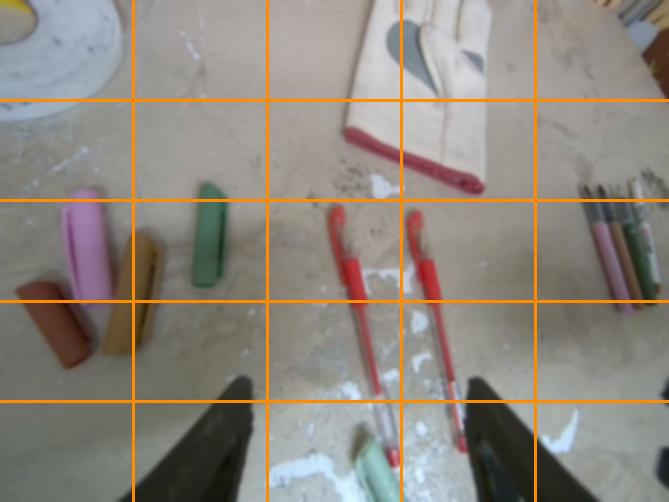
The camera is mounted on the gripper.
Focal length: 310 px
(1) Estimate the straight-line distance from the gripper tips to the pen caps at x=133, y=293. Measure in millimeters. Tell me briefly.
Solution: 128 mm.
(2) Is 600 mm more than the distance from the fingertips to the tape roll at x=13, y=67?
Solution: Yes
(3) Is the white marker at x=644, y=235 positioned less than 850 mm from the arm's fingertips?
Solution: Yes
